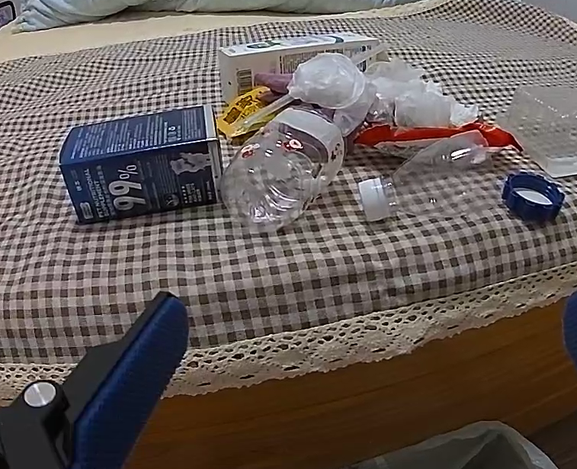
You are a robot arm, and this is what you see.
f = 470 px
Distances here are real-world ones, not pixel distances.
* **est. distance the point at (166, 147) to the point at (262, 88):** 20 centimeters
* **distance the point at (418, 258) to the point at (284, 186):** 11 centimeters
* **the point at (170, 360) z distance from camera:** 11 centimeters
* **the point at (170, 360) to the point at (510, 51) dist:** 88 centimeters
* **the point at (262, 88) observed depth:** 51 centimeters
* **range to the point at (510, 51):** 77 centimeters
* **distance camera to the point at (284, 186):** 35 centimeters
